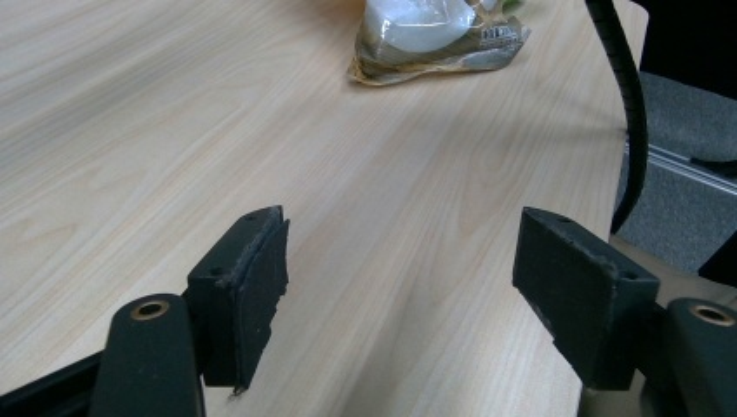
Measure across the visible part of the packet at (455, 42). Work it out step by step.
Physical size ≈ 12.6 cm
Opposite edges: (357, 42), (524, 42)
Apparent size = 524 - 357 = 167 px
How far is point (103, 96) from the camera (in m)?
0.240
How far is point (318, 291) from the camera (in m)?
0.174
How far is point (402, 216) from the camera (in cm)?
20.1
